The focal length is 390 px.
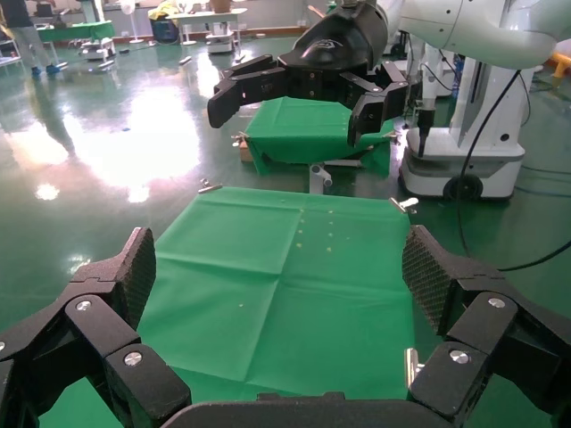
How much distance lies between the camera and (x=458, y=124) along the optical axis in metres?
1.92

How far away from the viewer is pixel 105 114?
10.322ft

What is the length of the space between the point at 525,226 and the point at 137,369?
78.52 inches

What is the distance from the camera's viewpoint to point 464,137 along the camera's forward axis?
1.90m

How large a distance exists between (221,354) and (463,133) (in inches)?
65.93

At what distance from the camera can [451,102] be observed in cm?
272.6

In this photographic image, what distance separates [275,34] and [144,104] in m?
2.81

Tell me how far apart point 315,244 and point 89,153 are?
7.112 ft

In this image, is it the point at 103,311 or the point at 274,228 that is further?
the point at 274,228

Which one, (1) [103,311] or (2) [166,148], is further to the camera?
(2) [166,148]

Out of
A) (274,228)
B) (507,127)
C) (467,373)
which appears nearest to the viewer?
(467,373)

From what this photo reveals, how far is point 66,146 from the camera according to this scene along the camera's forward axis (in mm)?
2615

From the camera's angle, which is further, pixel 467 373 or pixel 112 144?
pixel 112 144

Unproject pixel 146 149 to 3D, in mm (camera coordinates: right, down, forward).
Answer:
(-966, -449, 2627)

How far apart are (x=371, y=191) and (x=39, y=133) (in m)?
2.48

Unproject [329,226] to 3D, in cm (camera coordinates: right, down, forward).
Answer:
(11.0, 3.3, 100.4)

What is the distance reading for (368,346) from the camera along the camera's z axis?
2.254 feet

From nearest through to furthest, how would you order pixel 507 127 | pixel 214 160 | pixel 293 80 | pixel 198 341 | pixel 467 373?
1. pixel 467 373
2. pixel 293 80
3. pixel 198 341
4. pixel 507 127
5. pixel 214 160

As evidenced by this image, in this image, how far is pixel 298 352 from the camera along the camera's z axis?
2.192 ft

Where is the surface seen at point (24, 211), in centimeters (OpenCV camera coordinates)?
(-138.0, -1.2, 193.3)

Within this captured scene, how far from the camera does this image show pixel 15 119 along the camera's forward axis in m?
3.01

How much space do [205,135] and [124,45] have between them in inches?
134.63

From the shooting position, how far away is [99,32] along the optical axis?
461.5 centimetres
